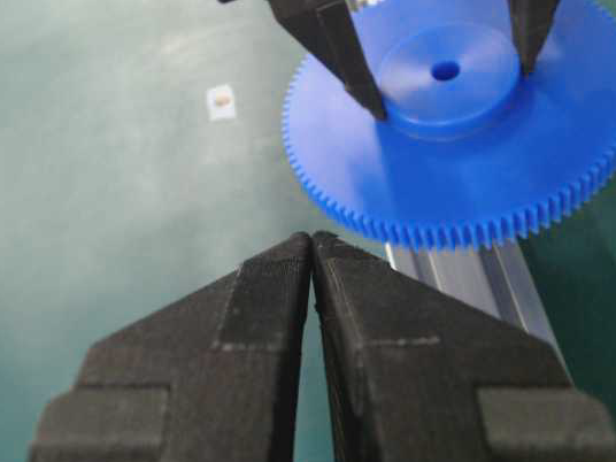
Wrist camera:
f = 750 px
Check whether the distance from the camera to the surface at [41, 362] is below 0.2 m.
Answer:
No.
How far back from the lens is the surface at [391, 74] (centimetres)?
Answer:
27.7 cm.
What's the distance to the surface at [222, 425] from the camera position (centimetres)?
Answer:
The surface at [222, 425] sits about 7.9 cm away.
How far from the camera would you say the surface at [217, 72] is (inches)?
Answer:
18.9 in.
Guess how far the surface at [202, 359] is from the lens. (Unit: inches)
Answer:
It's roughly 3.6 in from the lens.
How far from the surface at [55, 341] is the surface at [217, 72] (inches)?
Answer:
About 7.7 in apart.
